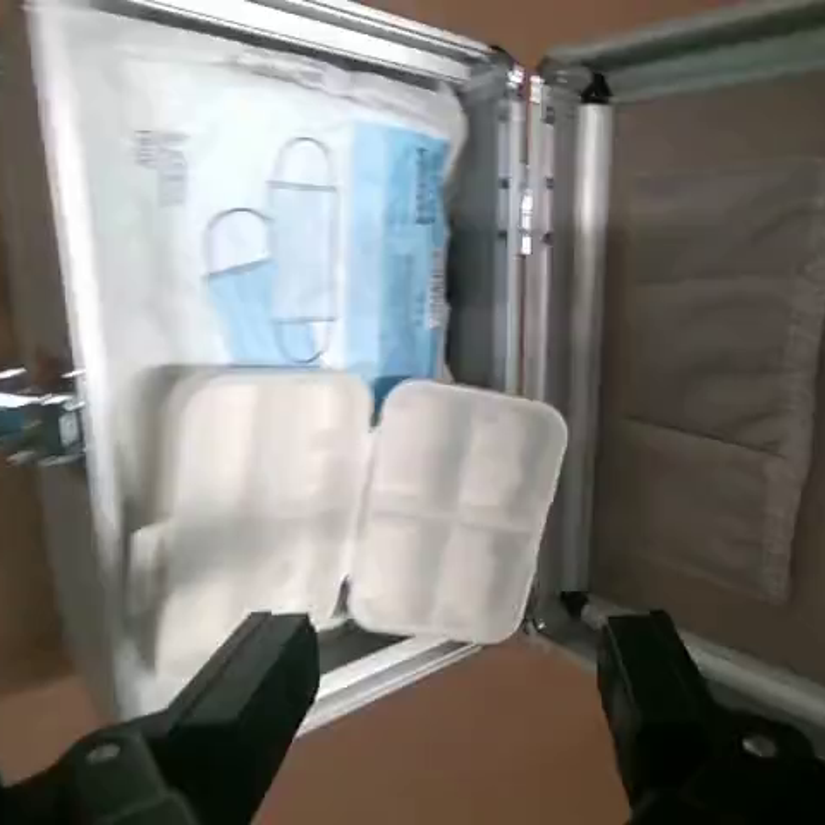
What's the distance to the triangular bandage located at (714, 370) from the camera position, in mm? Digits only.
253
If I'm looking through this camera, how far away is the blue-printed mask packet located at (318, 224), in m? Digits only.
0.233
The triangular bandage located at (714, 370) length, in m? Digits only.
0.164
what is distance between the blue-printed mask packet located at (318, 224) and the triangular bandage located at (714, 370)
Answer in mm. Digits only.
155
